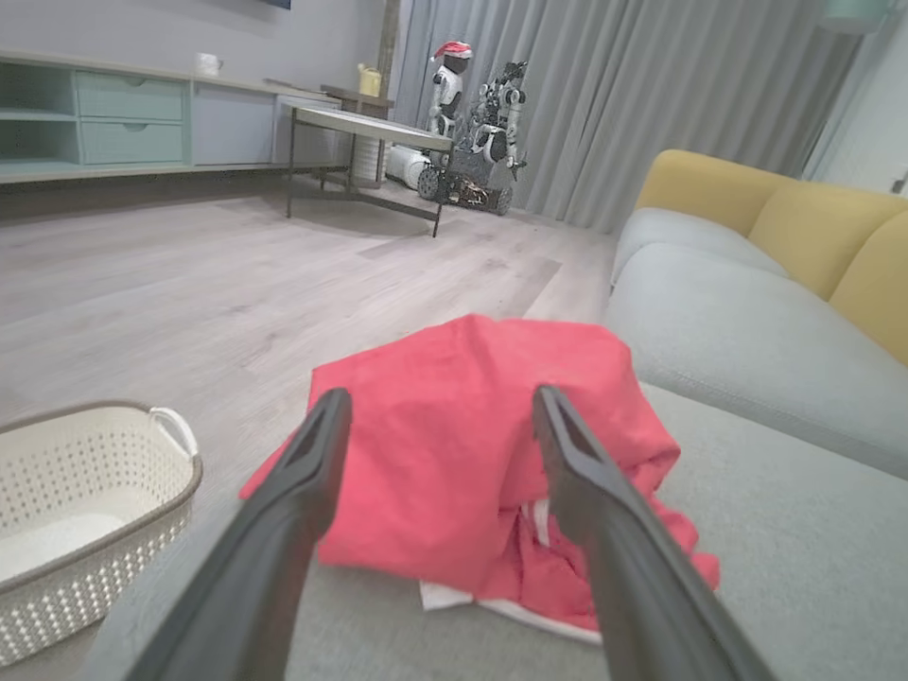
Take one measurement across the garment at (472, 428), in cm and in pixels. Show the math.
Real size: about 17.2 cm
Edge pixels: (438, 325), (535, 613)
Size in pixels = sqrt((535 - 438)^2 + (613 - 325)^2) = 304 px
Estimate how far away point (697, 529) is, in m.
0.301
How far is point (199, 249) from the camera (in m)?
1.572
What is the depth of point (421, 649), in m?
0.214
